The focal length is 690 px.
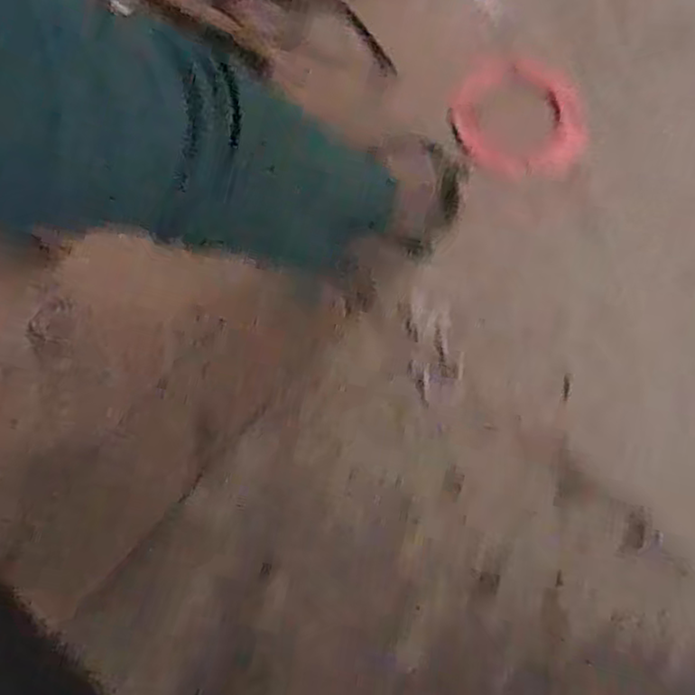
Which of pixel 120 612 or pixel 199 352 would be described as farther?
pixel 199 352

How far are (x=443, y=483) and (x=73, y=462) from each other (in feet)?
1.20

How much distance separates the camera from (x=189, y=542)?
678mm

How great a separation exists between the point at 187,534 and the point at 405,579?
21.1 centimetres

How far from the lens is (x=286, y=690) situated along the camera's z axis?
1.962 ft

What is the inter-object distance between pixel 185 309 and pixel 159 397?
0.320ft

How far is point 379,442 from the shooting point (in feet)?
2.38

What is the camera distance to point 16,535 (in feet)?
2.10

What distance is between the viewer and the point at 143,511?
685 millimetres

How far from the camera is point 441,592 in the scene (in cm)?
65.7

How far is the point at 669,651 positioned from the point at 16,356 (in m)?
0.69

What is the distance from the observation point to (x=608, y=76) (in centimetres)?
90.8

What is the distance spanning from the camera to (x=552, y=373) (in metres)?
0.73

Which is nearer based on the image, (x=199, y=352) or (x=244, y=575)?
(x=244, y=575)

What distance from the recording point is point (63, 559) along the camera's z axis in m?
0.64

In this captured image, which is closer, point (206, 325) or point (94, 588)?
point (94, 588)

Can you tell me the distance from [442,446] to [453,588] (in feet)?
0.44

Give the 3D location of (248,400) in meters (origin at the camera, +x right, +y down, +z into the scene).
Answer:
(-0.106, 0.054, 0.740)

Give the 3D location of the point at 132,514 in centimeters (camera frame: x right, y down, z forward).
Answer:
(-20.9, 15.9, 68.1)

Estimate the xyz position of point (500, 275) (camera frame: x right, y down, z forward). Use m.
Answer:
(0.162, -0.078, 0.742)

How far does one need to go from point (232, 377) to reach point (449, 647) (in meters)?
0.33
